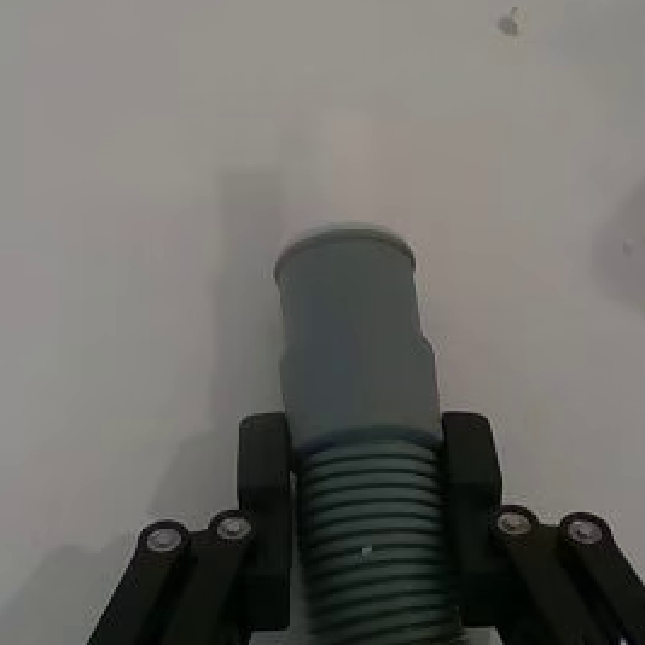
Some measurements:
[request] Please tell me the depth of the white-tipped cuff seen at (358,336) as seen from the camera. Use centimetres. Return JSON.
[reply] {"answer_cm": 16.3}
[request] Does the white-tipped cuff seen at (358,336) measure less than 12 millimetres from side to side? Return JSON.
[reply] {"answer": false}
